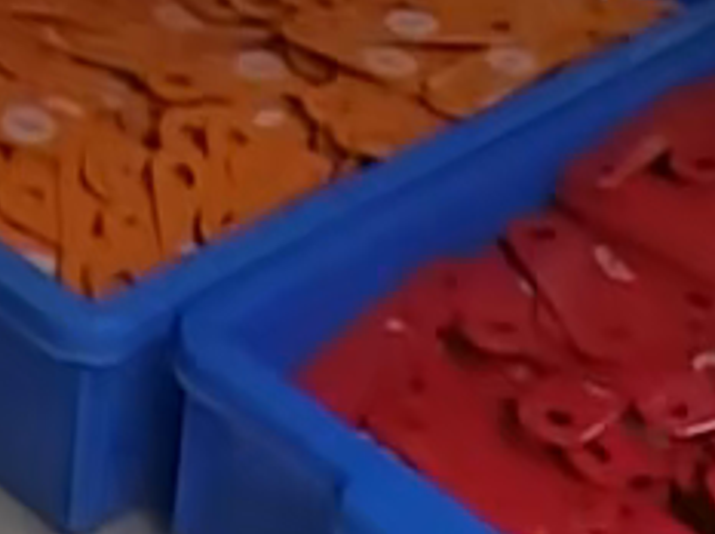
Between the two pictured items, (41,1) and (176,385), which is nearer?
(176,385)

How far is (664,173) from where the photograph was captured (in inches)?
23.46

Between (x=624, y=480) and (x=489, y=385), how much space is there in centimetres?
4.9

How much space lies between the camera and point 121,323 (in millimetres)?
478

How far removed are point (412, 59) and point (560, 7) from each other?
0.250 feet

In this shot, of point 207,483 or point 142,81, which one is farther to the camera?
point 142,81

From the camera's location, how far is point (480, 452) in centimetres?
51.4

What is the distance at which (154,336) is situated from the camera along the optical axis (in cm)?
48.9

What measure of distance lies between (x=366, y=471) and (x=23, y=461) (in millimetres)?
132

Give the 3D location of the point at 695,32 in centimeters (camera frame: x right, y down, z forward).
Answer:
(11.9, -8.3, 65.3)

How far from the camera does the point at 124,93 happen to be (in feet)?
2.047

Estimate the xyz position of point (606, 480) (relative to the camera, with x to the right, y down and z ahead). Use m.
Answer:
(0.070, 0.061, 0.515)

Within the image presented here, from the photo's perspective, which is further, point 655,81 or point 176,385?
point 655,81

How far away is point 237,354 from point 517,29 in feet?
0.722

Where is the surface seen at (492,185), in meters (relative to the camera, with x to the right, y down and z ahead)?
(0.044, -0.026, 0.589)

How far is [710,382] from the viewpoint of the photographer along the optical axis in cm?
54.4

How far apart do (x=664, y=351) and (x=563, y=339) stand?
0.031 meters

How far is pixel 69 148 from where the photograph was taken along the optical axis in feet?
1.980

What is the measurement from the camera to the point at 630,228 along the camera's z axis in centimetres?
57.6

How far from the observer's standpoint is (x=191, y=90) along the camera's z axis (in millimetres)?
619

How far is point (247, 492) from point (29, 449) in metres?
0.079
